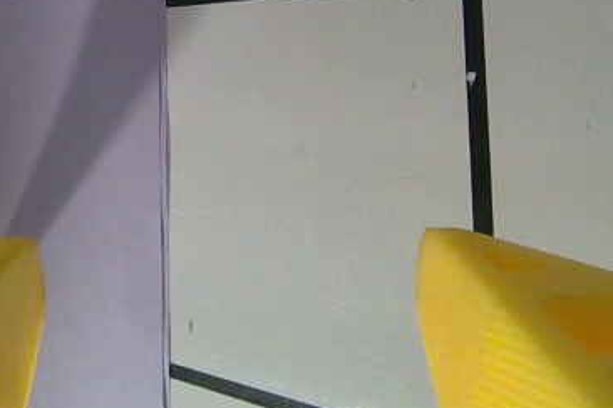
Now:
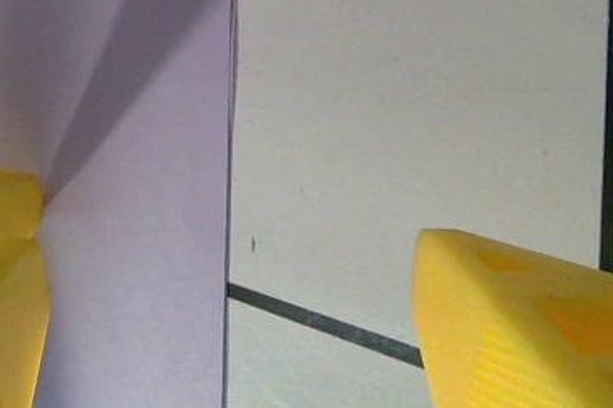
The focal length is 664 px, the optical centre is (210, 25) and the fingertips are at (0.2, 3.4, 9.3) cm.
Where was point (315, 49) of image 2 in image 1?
[235, 145]
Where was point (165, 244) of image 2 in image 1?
[107, 330]
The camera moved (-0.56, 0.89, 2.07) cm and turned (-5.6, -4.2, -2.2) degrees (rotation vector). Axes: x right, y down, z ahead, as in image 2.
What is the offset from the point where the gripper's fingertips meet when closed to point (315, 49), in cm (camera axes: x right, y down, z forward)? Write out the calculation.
Same point in image 1: (235, 145)
Lens distortion: small
Without the rotation = (235, 145) rotated by (5.6, 4.2, 2.2) degrees = (280, 81)
Disparity in x = 280 − 315 = -35 px
Pixels from centre = 280 − 210 = 70 px
Depth = (focal length × move right − pixels from centre × move ahead) ÷ disparity = (664 × (-0.56) − 70 × 2.07) ÷ (-35) = (-371.84 − 144.9) ÷ (-35) = -516.74 ÷ (-35) = 14.8 cm
Right of the camera = (x − centre x) × depth ÷ focal length = (315 − 210) × 14.8 ÷ 664 = 2.3 cm
Down from the camera = (y − centre y) × depth ÷ focal length = (49 − 25) × 14.8 ÷ 664 = 0.5 cm
From the fingertips = (right, down, depth) − fingertips = (2.3, 0.5, 14.8) − (0.2, 3.4, 9.3) = (2.1, -2.9, 5.5) cm
If I closed now, would that point be between the fingertips? no
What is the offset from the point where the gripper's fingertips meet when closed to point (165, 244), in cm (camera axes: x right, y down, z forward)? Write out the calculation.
Same point in image 1: (107, 330)
Lens distortion: small, but the point shifts too little to triangulate reliably
Depth by eye ≈ 17.9 cm
Right of the camera = (x − centre x) × depth ÷ focal length = (165 − 210) × 17.9 ÷ 664 = -1.2 cm
Down from the camera = (y − centre y) × depth ÷ focal length = (244 − 25) × 17.9 ÷ 664 = 5.9 cm
From the fingertips = (right, down, depth) − fingertips = (-1.2, 5.9, 17.9) − (0.2, 3.4, 9.3) = (-1.4, 2.5, 8.6) cm
If I closed now, would that point be between the fingertips? no
